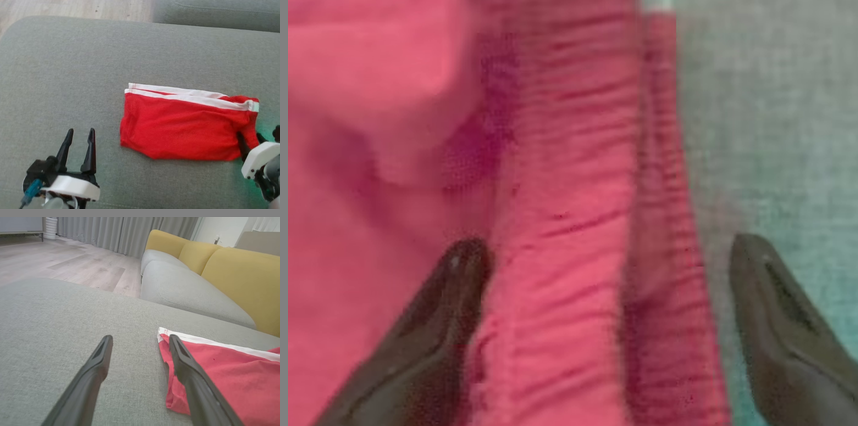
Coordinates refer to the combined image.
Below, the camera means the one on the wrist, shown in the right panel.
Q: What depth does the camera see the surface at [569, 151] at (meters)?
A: 0.085m
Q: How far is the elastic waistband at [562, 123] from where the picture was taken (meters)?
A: 0.085m
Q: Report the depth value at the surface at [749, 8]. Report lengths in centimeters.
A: 11.8cm
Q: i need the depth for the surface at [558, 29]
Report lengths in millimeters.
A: 84mm
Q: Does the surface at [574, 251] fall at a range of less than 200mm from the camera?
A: Yes
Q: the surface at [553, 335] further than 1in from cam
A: Yes
